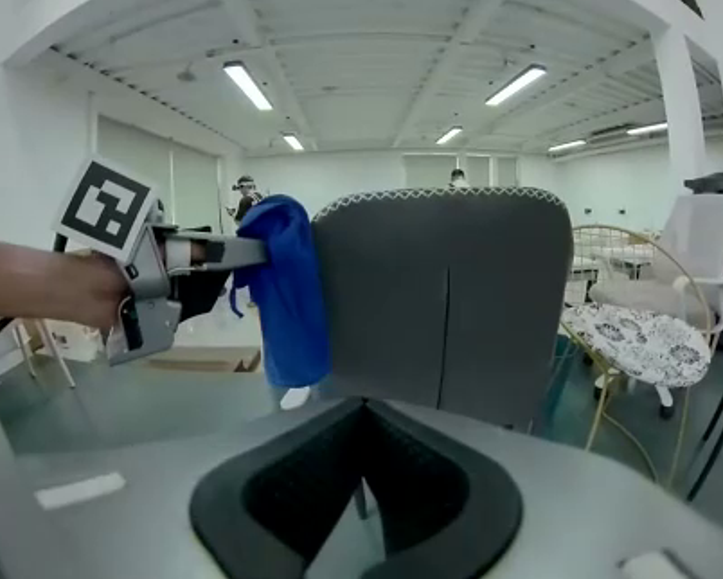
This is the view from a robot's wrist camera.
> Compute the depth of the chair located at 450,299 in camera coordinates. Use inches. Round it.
Roughly 12 in from the viewpoint.
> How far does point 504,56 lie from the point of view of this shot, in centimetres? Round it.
It's roughly 225 cm from the lens.
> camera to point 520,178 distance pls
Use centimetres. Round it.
Maybe 533 cm.
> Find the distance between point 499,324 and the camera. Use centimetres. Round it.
Its depth is about 31 cm.
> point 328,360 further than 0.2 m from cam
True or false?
True.
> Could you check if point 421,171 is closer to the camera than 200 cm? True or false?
False.
